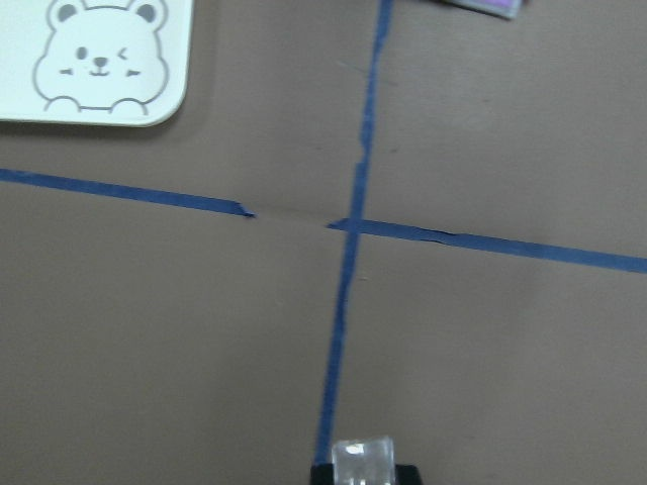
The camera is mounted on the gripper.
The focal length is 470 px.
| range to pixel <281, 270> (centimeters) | 33.9 |
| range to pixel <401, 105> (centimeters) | 33.9 |
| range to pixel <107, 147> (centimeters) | 36.1 |
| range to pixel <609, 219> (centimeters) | 31.7 |
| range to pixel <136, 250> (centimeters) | 35.2 |
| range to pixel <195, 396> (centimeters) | 33.8 |
